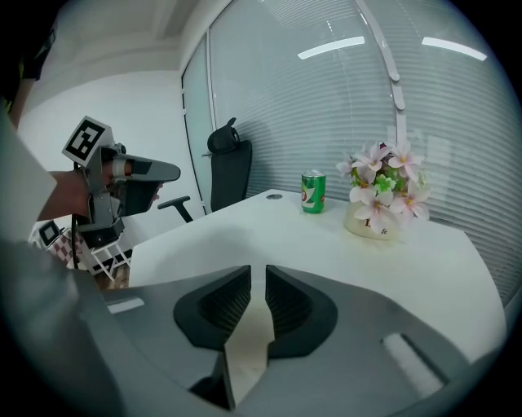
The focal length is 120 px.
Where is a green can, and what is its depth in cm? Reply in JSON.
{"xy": [312, 180], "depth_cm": 29.7}
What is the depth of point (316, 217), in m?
0.32
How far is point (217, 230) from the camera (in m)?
0.32
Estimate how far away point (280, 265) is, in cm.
19.5
